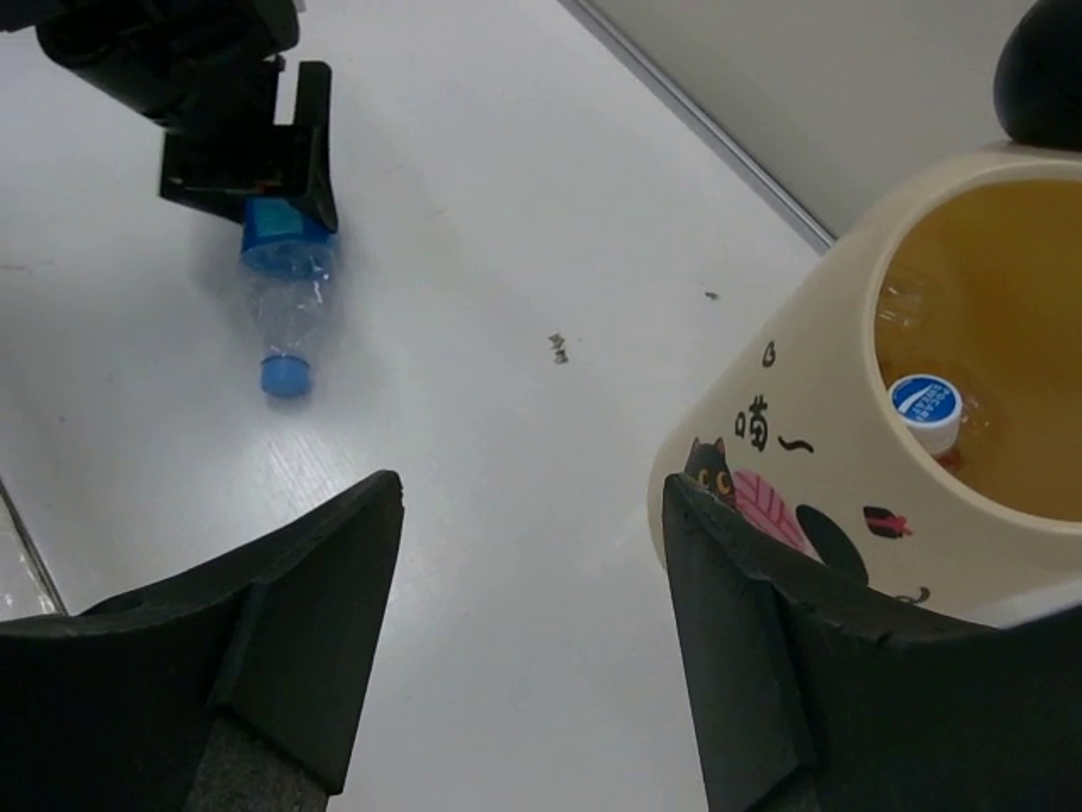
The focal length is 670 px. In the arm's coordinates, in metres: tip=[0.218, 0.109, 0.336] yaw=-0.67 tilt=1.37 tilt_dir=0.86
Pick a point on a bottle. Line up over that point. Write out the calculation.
Bottle: at (288, 252)
Where the gripper would land: (446, 664)
Gap right in the picture ≈ -0.143 m
Gap up in the picture ≈ 0.277 m
Picture right, in the arm's axes = (cos(yaw), sin(yaw)) = (cos(-0.67), sin(-0.67)) = (0.784, -0.621)
Picture up, in the arm's axes = (-sin(yaw), cos(yaw)) = (0.621, 0.784)
Move = gap right × picture right + gap up × picture up = -0.143 × (0.784, -0.621) + 0.277 × (0.621, 0.784) = (0.060, 0.306) m
New position = tip + move = (0.218, 0.109) + (0.060, 0.306) = (0.278, 0.415) m
Distance to move = √(0.060² + 0.306²) = 0.312 m
Lined up before the move (within 0.02 m)? 0.312 ≥ 0.02, so no
